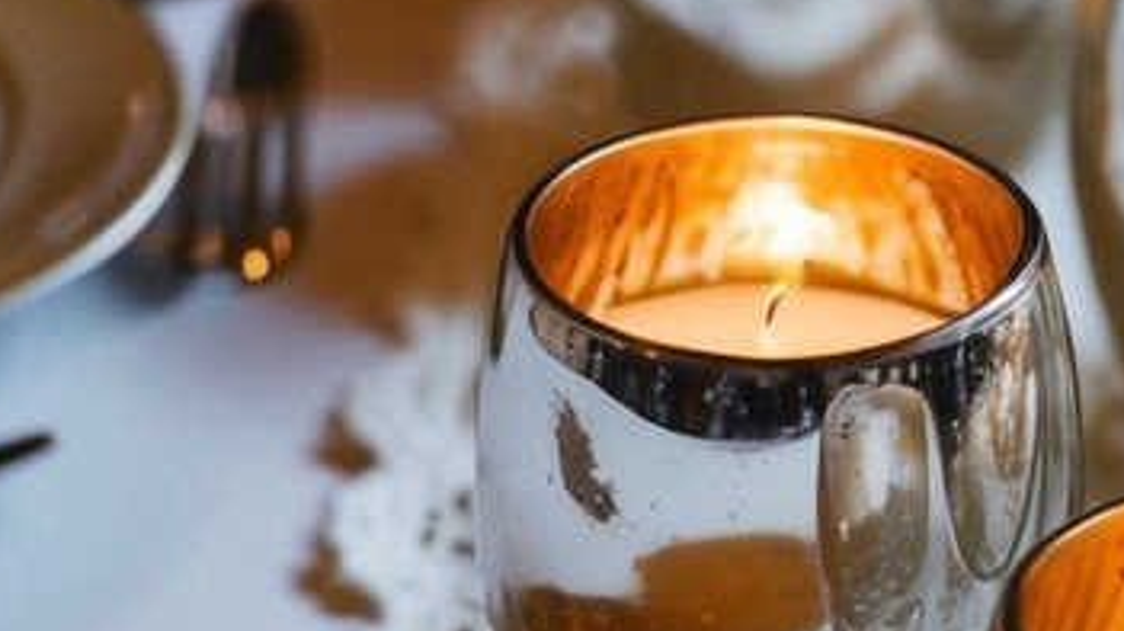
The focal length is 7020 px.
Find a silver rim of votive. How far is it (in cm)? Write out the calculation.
Position in the image: (754, 379)
Opposite edges: (533, 334), (1045, 235)
Apparent size = √((1045 - 533)² + (334 - 235)²) = 521 px
Actual size ≈ 6.3 cm
Distance = focal length × actual size / apparent size = 7020 × 6.3 / 521 = 84.9 cm
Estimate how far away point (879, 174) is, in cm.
91.2
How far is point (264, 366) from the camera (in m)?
1.00
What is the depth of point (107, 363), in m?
0.99
